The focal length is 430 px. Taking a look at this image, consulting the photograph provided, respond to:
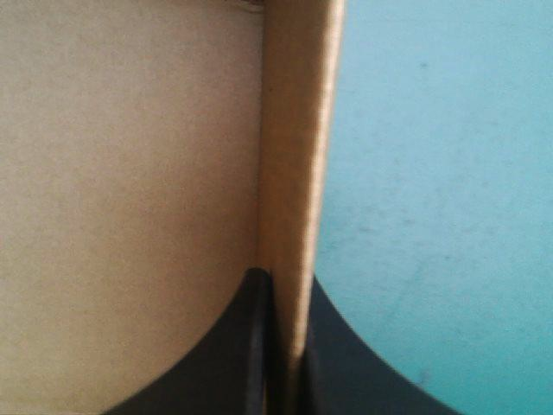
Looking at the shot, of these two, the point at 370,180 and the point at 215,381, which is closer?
the point at 215,381

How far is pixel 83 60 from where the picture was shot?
6.33 inches

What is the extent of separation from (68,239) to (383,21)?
0.520 feet

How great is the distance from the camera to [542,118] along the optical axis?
201mm

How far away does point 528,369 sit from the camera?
213mm

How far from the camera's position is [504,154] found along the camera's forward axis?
7.86 inches

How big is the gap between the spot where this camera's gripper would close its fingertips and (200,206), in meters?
0.066

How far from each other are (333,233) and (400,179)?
3.9cm

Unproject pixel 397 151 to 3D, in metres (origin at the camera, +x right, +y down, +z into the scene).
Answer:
(0.054, -0.016, 0.192)

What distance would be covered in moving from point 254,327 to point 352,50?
0.136 meters

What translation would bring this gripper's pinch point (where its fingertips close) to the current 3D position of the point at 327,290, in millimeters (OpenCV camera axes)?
(22, 15, 71)

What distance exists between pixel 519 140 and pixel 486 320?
0.285 feet

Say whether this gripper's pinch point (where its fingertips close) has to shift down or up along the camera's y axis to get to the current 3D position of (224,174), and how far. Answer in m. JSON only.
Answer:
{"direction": "up", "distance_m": 0.038}

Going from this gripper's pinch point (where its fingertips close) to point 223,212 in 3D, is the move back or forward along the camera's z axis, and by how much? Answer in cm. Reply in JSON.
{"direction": "forward", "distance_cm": 5.4}

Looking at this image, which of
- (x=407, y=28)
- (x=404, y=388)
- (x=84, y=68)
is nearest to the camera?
(x=404, y=388)

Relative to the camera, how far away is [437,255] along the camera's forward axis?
0.655 feet

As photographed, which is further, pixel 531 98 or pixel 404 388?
pixel 531 98

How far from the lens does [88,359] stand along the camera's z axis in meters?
0.178

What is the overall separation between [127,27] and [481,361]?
8.56 inches

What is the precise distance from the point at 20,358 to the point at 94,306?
36 millimetres

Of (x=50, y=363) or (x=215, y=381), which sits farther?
(x=50, y=363)

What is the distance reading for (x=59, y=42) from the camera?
159mm

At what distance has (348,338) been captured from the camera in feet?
0.276

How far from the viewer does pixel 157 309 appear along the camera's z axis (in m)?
0.179

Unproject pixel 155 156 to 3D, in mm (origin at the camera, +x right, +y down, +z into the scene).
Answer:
(-48, -12, 169)

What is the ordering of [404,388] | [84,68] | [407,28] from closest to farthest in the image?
[404,388]
[84,68]
[407,28]

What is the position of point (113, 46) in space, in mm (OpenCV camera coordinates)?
(-61, -53, 162)
